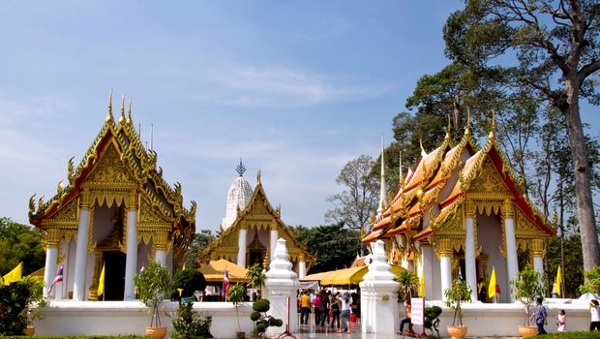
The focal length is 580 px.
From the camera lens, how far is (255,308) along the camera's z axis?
44.0 feet

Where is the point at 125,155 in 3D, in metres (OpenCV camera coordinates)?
(-5.01, -0.40, 16.67)

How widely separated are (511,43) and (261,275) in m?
13.9

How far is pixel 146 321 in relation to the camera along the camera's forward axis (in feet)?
45.1

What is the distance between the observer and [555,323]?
15.1m

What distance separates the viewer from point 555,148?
3238 cm

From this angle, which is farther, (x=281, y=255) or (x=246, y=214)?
(x=246, y=214)

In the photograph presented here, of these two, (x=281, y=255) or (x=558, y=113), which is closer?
(x=281, y=255)

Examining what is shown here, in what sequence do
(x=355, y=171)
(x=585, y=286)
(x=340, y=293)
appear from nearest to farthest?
(x=585, y=286) → (x=340, y=293) → (x=355, y=171)

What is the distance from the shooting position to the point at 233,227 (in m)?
28.9

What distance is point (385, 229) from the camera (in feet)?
74.7

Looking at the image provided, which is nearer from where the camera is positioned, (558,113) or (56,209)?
(56,209)

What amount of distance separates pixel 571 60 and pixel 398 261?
980 cm

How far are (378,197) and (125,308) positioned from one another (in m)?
36.3

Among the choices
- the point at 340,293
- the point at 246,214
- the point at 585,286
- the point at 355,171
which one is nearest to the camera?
the point at 585,286

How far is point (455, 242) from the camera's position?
17.2 m

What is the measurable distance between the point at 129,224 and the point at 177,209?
1417mm

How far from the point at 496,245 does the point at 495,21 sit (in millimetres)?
8824

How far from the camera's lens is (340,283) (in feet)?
56.2

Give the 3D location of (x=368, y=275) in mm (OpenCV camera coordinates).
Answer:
(1717, 2668, 14625)

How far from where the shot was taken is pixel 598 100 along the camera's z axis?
22969mm

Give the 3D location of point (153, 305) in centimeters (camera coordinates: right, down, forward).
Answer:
(-340, 315, 1347)

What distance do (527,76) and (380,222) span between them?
8198 millimetres
